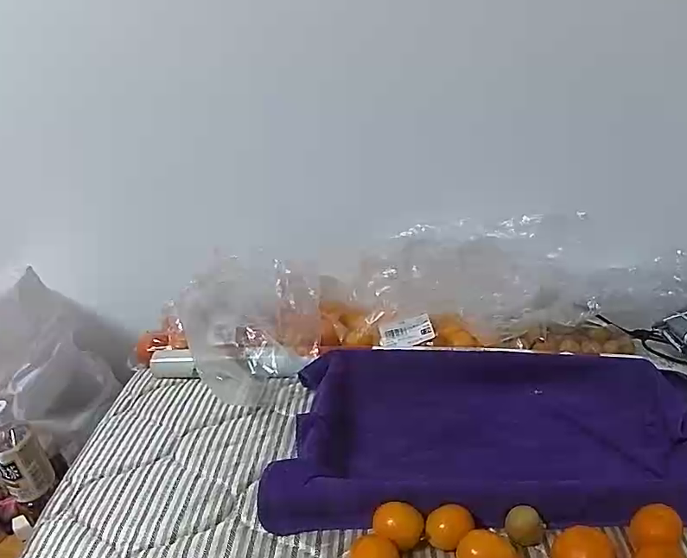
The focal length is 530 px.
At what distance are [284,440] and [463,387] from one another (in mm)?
182

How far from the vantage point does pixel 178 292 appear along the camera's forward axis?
27.33 inches

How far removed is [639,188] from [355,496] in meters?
0.529

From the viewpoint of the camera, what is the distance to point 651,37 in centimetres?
53.5

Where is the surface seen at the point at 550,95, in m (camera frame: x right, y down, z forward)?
(0.231, -0.231, 0.577)

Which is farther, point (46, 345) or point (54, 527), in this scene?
point (46, 345)

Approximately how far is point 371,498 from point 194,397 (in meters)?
0.270

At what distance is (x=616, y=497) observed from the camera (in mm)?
312

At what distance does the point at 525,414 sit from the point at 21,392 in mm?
575

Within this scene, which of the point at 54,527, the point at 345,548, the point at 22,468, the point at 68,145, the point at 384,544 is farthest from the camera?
the point at 68,145

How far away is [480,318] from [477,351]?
76 mm

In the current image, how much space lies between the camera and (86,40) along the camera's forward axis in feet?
1.900

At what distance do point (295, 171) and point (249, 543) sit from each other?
1.412 ft

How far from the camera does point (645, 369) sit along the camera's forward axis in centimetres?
47.8

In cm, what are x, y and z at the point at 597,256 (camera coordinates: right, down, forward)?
(29.3, -3.7, 57.6)

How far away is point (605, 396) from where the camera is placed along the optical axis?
0.476 metres

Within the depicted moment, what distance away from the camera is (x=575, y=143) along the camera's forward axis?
593mm

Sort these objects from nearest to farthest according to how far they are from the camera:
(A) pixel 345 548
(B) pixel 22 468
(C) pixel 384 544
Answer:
(C) pixel 384 544
(A) pixel 345 548
(B) pixel 22 468

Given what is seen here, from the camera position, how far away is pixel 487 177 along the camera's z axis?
61.7cm

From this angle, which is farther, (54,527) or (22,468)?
(22,468)

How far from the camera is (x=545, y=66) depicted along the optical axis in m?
0.565

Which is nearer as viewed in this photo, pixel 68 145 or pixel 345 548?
pixel 345 548

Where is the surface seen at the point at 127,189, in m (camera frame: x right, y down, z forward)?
(-0.281, -0.128, 0.651)
